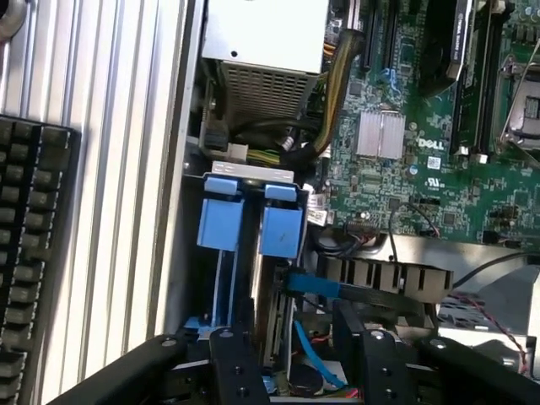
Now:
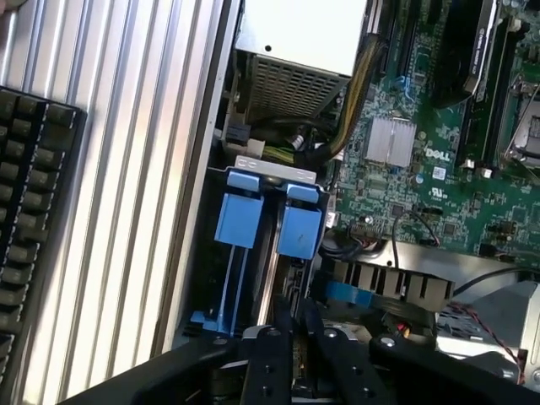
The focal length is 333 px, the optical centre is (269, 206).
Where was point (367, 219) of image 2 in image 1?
[363, 215]
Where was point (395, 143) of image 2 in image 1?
[385, 136]
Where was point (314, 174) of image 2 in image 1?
[291, 173]
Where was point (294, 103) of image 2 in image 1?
[273, 105]
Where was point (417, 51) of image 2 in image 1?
[400, 42]
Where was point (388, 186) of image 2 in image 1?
[382, 180]
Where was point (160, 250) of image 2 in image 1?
hidden
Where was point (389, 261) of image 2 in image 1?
[390, 256]
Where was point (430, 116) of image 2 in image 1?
[420, 106]
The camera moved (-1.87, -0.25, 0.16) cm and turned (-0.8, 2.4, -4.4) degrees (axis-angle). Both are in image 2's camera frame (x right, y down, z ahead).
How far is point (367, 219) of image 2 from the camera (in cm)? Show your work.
Match in image 1: (363, 215)
Lens distortion: small
Without the rotation = (363, 215) rotated by (0.8, -2.4, 4.4) degrees = (347, 217)
Parallax in x = 347 - 367 = -20 px
Pixels from centre = 347 - 269 = 78 px
Depth = (focal length · move right - pixels from centre · move ahead) / parallax = (333 · (-1.87) - 78 · 0.16) / (-20) = (-622.71 - 12.48) / (-20) = -635.19 / (-20) = 31.8 cm
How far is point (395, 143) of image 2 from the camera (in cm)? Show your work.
Match in image 1: (385, 136)
Lens distortion: small
Without the rotation = (385, 136) rotated by (0.8, -2.4, 4.4) degrees = (375, 141)
Parallax in x = 375 - 395 = -20 px
Pixels from centre = 375 - 269 = 106 px
Depth = (focal length · move right - pixels from centre · move ahead) / parallax = (333 · (-1.87) - 106 · 0.16) / (-20) = (-622.71 - 16.96) / (-20) = -639.67 / (-20) = 32.0 cm
